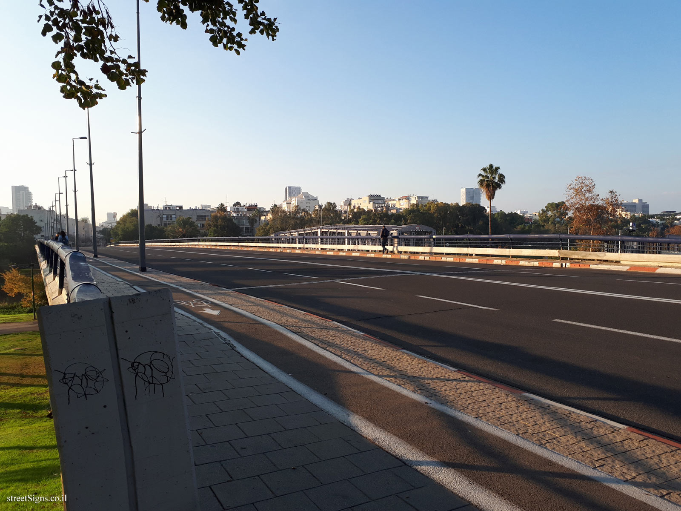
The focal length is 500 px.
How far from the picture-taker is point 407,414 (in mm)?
4926

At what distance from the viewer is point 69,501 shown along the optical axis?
8.34 ft

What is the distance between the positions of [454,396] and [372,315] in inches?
210

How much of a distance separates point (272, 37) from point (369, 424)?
510 cm

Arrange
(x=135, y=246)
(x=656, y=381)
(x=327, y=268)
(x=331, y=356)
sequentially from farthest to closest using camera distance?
(x=135, y=246), (x=327, y=268), (x=331, y=356), (x=656, y=381)

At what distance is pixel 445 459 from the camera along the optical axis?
398cm

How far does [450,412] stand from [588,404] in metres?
1.60

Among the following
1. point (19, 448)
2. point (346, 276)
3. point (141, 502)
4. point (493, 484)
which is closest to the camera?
point (141, 502)

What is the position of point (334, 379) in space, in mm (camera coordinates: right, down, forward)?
(-70, 1502, 6078)

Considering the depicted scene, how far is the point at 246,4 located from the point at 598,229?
50.4 m

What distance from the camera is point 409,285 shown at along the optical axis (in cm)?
1554

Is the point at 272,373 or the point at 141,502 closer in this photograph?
the point at 141,502

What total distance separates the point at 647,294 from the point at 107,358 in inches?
510

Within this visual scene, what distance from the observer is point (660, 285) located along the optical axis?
1392 cm

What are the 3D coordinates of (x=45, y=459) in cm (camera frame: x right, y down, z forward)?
(-258, 179, 439)

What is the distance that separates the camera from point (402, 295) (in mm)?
13438

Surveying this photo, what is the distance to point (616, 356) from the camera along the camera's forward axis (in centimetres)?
703

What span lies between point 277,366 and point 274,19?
4598 mm

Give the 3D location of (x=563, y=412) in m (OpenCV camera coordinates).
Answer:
(2.23, 1.57, 5.01)

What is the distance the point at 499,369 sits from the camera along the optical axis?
6688 millimetres

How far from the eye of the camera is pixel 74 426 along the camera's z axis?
2.52m

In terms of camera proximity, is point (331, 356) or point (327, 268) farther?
point (327, 268)

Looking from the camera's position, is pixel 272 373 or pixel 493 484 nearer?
pixel 493 484
